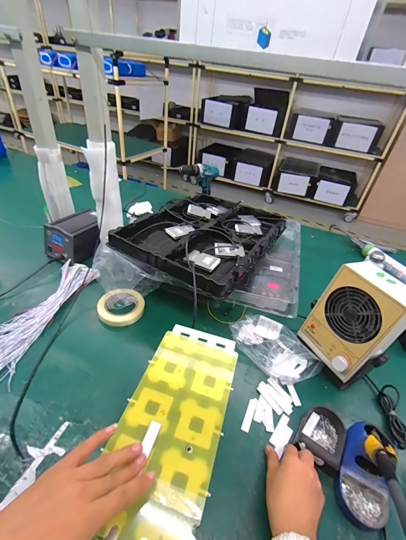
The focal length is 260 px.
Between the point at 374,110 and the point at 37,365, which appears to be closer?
the point at 37,365

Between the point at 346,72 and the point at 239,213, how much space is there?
1.726ft

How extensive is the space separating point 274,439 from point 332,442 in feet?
0.362

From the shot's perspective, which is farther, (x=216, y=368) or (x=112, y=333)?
(x=112, y=333)

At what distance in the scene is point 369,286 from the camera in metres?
0.500

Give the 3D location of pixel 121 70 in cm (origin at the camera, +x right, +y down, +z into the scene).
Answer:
(-52.6, -129.4, 170.7)

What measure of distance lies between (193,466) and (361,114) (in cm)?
277.0

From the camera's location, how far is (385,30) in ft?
1.204

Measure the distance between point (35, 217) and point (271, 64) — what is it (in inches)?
53.66

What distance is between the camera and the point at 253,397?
1.814 ft

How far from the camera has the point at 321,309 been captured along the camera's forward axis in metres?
0.583

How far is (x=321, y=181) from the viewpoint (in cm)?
249.2

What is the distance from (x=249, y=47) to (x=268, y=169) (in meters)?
2.391

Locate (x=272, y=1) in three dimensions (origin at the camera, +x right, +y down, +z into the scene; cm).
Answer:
(10.5, -40.7, 39.9)

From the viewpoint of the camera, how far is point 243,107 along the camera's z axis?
2511 mm

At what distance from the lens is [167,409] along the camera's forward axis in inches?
15.14

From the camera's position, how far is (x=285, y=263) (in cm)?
76.8

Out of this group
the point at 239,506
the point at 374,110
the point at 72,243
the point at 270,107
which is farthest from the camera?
the point at 270,107

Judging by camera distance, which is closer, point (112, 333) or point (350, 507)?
point (350, 507)

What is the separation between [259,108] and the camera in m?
2.494

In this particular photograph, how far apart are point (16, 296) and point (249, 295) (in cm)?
60.9

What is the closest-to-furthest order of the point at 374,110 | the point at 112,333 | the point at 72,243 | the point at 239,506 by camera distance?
the point at 239,506
the point at 112,333
the point at 72,243
the point at 374,110

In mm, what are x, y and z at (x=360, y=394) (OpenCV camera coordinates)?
(348, 275, 583)
